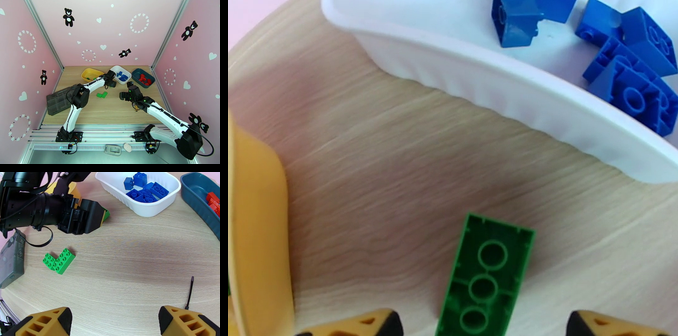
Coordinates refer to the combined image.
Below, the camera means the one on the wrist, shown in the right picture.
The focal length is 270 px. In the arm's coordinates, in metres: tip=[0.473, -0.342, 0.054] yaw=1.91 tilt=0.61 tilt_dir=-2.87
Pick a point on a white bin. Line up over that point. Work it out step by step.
White bin: pixel (512, 87)
Where the gripper would land: (484, 308)
Gap right in the picture ≈ 0.009 m
Gap up in the picture ≈ 0.088 m
Picture right, in the arm's axes = (cos(yaw), sin(yaw)) = (cos(1.91), sin(1.91)) = (-0.333, 0.943)
Picture up, in the arm's axes = (-sin(yaw), cos(yaw)) = (-0.943, -0.333)
Move = gap right × picture right + gap up × picture up = 0.009 × (-0.333, 0.943) + 0.088 × (-0.943, -0.333) = (-0.086, -0.021) m
New position = tip + move = (0.473, -0.342) + (-0.086, -0.021) = (0.387, -0.363) m
Distance to move = √((-0.086)² + (-0.021)²) = 0.089 m
Lined up already (within 0.02 m)? 0.089 ≥ 0.02, so no
